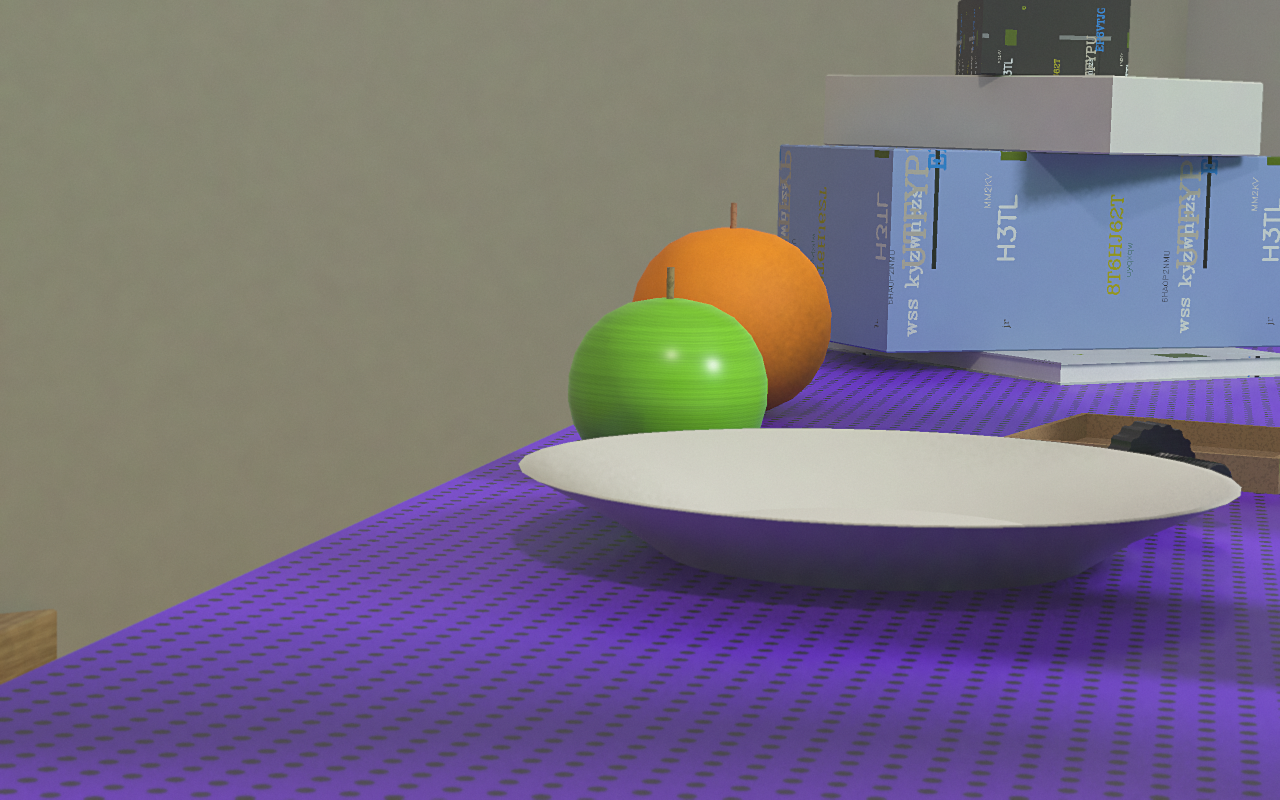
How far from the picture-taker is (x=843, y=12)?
4669 mm

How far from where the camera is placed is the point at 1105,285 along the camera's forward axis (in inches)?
49.79

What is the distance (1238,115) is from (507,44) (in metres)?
3.08

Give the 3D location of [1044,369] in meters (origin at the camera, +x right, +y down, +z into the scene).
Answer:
(0.188, -0.014, 1.205)

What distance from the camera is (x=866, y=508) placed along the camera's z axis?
0.77 meters

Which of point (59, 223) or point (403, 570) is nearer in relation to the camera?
point (403, 570)

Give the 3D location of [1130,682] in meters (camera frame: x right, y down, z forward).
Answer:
(0.104, 0.060, 0.552)

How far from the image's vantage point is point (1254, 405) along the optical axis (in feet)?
3.69

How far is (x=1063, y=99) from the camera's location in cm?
122.1

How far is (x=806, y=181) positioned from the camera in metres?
1.29

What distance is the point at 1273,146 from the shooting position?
16.429 ft

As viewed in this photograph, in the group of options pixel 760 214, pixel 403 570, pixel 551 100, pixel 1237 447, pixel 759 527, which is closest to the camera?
pixel 759 527

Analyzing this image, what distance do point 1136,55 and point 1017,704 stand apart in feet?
15.49

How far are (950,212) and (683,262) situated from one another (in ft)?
0.82

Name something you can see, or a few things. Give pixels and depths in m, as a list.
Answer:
- plate [878, 495]: 0.774 m

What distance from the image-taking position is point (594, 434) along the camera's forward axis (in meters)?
0.82

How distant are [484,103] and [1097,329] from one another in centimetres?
306.2

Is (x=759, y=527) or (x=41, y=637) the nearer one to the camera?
(x=759, y=527)
